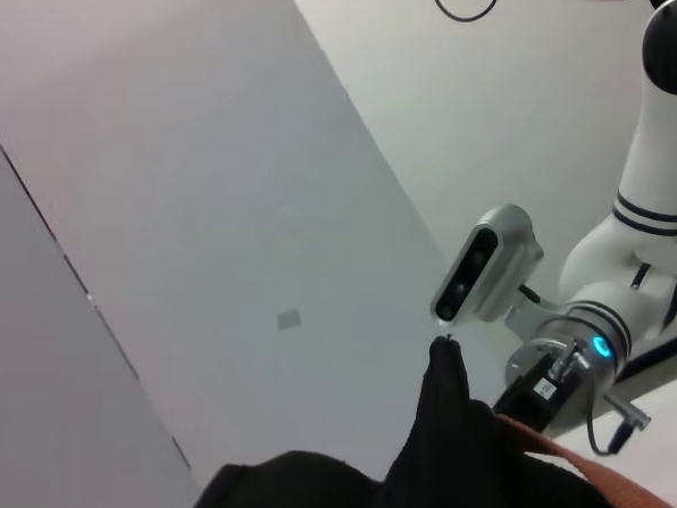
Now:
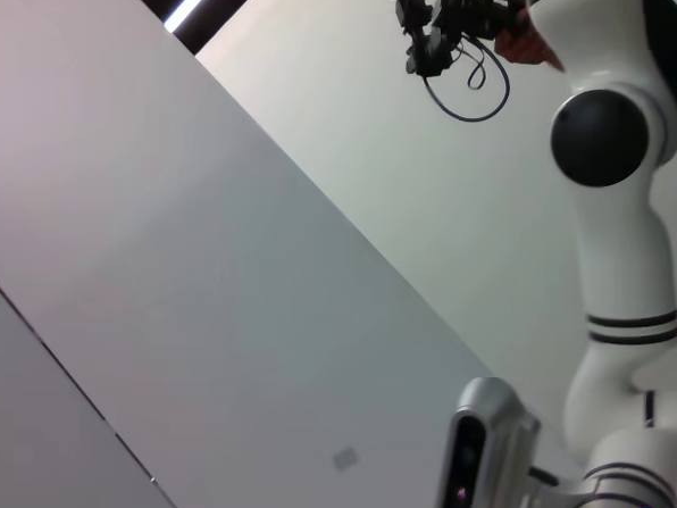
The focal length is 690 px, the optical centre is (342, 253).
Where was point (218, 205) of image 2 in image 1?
[207, 38]
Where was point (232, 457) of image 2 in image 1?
[177, 296]
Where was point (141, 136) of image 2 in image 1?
out of view
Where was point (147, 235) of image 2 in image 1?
[125, 53]
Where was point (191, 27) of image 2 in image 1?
out of view
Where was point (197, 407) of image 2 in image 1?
[149, 241]
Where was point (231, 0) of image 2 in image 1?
out of view
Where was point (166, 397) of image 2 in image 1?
[119, 224]
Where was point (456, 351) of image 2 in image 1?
[417, 240]
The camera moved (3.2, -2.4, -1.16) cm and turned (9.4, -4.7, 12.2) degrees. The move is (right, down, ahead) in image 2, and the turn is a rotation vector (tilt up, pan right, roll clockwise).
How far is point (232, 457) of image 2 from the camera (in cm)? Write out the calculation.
Same point in image 1: (177, 296)
Lens distortion: small
With the camera's turn undone = (177, 296) rotated by (-9.4, 4.7, -12.2) degrees = (257, 438)
Parallax in x = 257 − 232 = 25 px
Pixels from centre = 257 − 342 = -85 px
Depth = (focal length × move right − pixels from centre × move ahead) ÷ parallax = (690 × 3.2 − (-85) × (-1.16)) ÷ 25 = (2208 − 98.6) ÷ 25 = 2109.4 ÷ 25 = 84.4 cm
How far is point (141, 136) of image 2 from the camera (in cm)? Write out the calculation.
Same point in image 1: out of view, so can't triangulate
Depth by eye ≈ 93.4 cm
